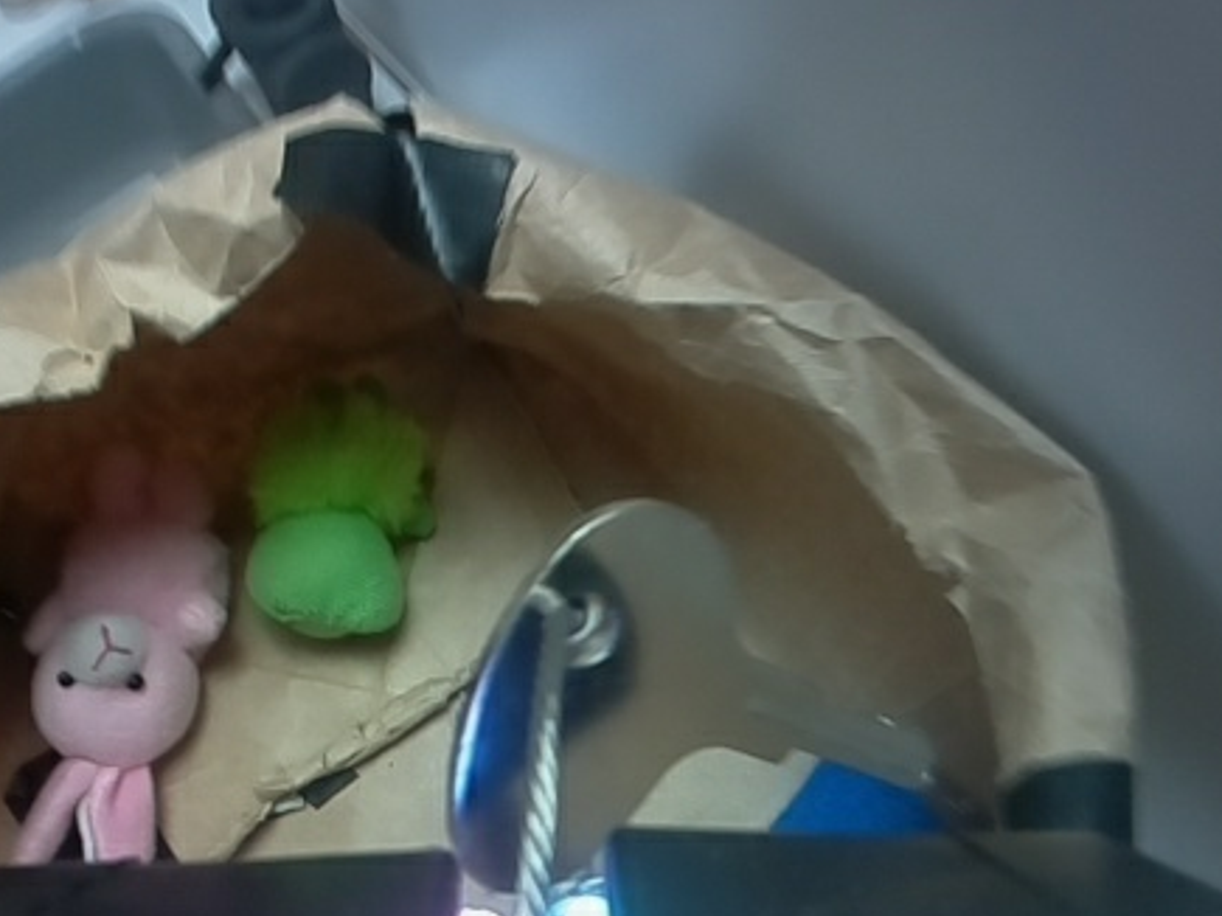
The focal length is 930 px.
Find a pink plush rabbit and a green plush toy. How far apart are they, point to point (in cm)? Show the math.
Pink plush rabbit: pixel (136, 608), depth: about 21.8 cm
Green plush toy: pixel (341, 476), depth: about 22.2 cm
Gap in the image plane: about 5.8 cm
Depth gap = 22.2 - 21.8 = 0.4 cm
Total distance = sqrt(gap in the image plane^2 + depth gap^2) = sqrt(5.8^2 + 0.4^2) = 5.8 cm
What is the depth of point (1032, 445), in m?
0.14
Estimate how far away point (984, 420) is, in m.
0.14
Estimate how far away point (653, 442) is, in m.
0.23
